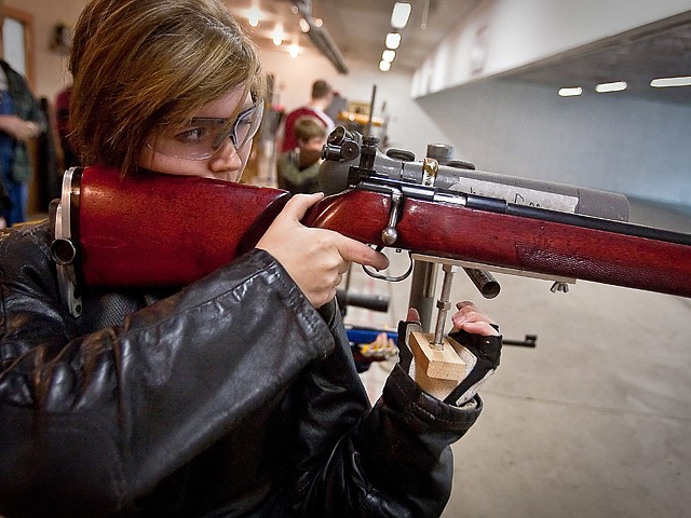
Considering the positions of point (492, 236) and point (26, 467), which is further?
point (492, 236)

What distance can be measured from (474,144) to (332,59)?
6799 millimetres

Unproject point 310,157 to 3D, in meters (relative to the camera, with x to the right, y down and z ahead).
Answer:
(-0.20, -0.57, 2.86)

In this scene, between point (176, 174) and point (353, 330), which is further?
point (353, 330)

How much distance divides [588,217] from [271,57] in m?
10.4

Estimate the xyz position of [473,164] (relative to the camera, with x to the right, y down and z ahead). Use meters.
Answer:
(0.21, -0.15, 0.82)

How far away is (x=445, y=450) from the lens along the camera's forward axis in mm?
753

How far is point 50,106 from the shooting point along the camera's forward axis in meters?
5.02

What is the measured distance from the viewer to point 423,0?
4.02m

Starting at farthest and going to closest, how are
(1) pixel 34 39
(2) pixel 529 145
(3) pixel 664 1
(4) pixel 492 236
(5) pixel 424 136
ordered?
(1) pixel 34 39, (5) pixel 424 136, (2) pixel 529 145, (3) pixel 664 1, (4) pixel 492 236

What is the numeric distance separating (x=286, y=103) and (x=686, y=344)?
33.3 ft

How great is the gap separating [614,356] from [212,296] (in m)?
2.41

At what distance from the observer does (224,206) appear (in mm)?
697

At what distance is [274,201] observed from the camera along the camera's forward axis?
0.71 meters

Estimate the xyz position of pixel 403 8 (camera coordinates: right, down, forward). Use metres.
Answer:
(0.38, -1.64, 3.32)

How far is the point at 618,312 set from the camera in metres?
2.22

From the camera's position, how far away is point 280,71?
10.4m

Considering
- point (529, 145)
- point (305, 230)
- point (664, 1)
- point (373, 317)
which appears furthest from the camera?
point (373, 317)

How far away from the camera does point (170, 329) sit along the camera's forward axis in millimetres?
498

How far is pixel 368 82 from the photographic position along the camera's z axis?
1050cm

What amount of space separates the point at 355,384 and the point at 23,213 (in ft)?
9.86

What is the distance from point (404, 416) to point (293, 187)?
7.70 ft

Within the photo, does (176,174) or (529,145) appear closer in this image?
(176,174)
